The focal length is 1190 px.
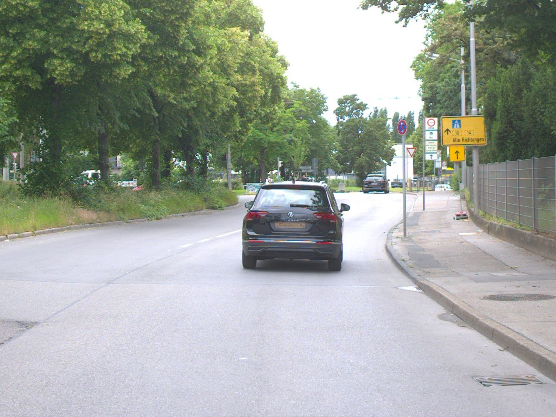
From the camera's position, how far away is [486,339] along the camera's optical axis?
1214 centimetres

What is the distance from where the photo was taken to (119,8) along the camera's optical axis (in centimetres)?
3827

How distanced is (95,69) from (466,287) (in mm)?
24887

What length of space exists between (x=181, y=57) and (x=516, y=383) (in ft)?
110

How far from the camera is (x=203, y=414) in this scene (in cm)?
794

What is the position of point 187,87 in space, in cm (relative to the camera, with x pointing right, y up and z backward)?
(-376, 499, -4944)

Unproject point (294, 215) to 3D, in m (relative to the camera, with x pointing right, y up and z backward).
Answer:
(0.28, -0.12, -20.48)

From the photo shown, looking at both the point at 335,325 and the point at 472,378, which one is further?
the point at 335,325

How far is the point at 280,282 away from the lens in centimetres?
1878

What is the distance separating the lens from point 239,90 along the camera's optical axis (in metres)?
56.4

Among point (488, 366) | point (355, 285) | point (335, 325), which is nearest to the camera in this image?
point (488, 366)

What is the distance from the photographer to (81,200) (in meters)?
39.2

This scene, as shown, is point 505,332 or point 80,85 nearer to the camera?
point 505,332

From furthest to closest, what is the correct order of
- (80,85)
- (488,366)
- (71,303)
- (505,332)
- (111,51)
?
1. (80,85)
2. (111,51)
3. (71,303)
4. (505,332)
5. (488,366)

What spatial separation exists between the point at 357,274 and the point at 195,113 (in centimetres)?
3954

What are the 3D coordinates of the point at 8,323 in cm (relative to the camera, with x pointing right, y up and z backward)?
(-302, -128, -1335)

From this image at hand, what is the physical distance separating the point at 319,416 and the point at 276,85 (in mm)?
58612

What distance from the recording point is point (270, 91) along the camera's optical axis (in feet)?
208

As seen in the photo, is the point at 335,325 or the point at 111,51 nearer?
the point at 335,325

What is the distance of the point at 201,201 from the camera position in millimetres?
56922

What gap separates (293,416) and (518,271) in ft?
40.3

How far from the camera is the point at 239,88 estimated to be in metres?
56.5

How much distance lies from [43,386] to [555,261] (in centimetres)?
1416
